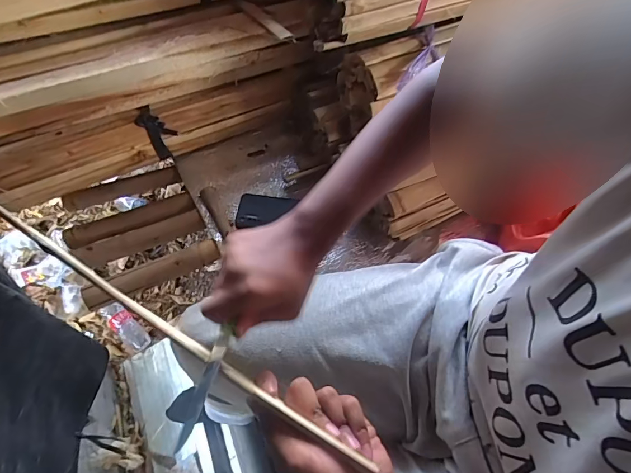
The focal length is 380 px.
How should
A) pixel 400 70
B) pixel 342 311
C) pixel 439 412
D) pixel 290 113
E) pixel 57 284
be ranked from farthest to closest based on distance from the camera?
pixel 57 284, pixel 290 113, pixel 400 70, pixel 342 311, pixel 439 412

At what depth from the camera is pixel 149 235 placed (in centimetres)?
70.7

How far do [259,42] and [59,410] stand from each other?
26.78 inches

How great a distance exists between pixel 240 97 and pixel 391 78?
1.081 ft

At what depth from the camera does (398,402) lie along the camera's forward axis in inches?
17.37

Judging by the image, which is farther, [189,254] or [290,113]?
[290,113]

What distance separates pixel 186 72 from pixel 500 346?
671 mm

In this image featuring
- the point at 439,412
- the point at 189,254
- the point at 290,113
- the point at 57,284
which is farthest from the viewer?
the point at 57,284

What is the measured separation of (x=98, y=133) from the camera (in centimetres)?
67.4

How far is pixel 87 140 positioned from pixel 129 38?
206mm

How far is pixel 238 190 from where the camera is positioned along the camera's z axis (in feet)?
2.463

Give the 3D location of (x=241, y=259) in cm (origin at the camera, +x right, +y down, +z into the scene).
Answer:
(-6.5, 2.0, 33.4)

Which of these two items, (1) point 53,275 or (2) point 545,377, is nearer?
(2) point 545,377

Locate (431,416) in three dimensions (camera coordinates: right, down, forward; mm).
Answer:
(130, 204, 427)

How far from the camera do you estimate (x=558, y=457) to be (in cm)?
28.1

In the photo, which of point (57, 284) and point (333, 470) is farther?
point (57, 284)

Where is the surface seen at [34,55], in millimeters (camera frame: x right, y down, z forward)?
(-501, -324, 674)

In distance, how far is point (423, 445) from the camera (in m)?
0.427

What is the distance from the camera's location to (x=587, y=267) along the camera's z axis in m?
0.258

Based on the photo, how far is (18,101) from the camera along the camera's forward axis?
0.594 meters

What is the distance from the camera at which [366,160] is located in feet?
1.280

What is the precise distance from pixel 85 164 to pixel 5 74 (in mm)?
183

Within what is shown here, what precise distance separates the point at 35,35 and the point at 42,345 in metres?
0.547
